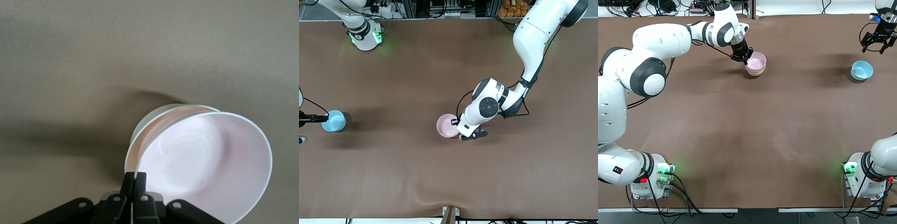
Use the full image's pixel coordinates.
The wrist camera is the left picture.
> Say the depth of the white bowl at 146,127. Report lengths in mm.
~181 millimetres
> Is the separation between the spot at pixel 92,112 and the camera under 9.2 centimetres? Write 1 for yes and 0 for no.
0
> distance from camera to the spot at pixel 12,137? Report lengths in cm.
~18.2 centimetres
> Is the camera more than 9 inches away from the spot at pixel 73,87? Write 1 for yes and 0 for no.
0
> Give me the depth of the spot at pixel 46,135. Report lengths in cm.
~18.8 centimetres
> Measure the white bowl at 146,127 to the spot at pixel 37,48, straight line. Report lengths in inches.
~4.5 inches
